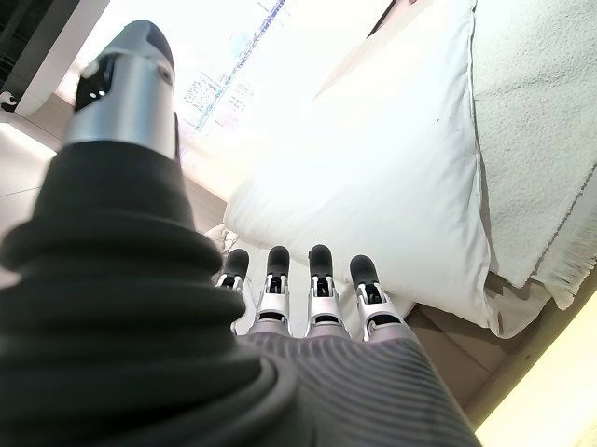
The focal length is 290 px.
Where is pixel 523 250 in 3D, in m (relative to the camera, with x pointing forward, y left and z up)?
(0.479, -0.388, -0.073)

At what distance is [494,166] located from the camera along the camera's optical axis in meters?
0.528

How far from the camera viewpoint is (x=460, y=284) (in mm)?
457

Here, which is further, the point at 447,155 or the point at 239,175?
the point at 239,175

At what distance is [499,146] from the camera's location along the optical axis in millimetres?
531

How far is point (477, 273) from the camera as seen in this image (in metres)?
0.449

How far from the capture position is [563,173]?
0.483 m

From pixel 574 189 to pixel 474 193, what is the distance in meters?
0.140

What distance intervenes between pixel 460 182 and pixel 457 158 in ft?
0.146

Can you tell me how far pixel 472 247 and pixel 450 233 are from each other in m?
0.035

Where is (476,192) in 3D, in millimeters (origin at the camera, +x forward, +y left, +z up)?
(500, -328, 21)

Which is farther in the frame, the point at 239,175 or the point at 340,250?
the point at 239,175

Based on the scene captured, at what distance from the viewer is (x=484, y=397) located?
0.466 meters

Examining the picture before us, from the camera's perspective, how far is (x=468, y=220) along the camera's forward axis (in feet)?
1.572

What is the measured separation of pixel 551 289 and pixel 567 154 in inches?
8.59

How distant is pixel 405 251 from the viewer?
0.509 metres

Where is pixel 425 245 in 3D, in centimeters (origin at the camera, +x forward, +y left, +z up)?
(49.4, -24.3, -6.8)

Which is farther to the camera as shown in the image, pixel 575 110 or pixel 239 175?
pixel 239 175

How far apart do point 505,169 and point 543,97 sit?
132 mm

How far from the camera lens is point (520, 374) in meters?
0.467

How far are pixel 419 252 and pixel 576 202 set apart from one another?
24.3cm
